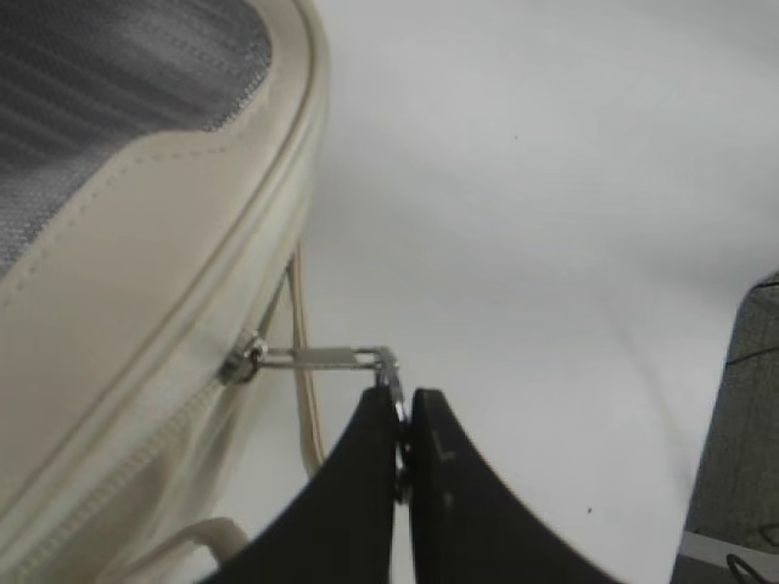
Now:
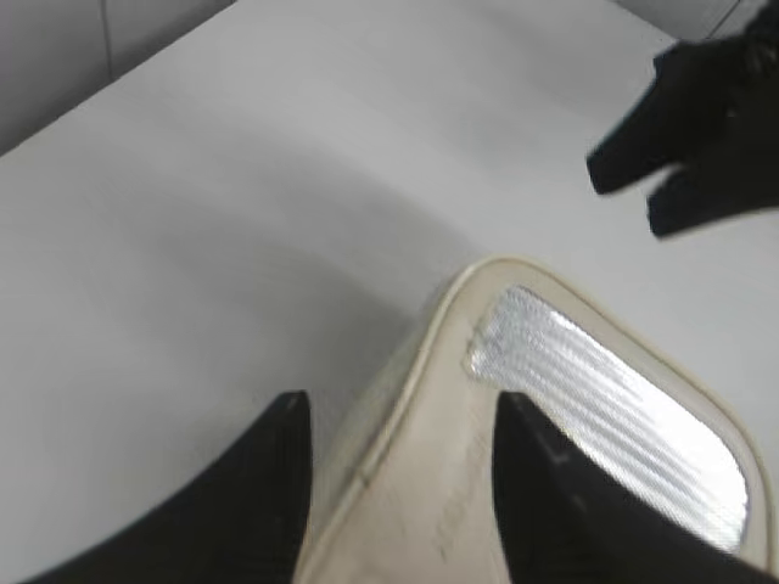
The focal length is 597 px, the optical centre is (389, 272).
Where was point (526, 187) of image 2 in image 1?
out of view
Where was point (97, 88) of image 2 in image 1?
out of view
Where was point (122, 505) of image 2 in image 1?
out of view
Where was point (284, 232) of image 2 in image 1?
out of view
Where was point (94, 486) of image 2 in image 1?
out of view
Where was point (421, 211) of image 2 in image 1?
out of view
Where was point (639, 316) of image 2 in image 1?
[472, 72]
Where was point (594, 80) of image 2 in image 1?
out of view
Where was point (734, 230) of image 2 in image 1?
out of view
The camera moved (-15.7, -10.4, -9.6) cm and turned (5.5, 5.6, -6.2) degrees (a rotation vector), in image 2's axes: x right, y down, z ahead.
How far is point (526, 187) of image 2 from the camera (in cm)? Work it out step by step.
Same point in image 1: out of view, so can't triangulate
Estimated depth: about 47.0 cm
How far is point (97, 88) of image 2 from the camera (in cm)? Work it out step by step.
Same point in image 1: out of view, so can't triangulate
Estimated depth: about 44.5 cm
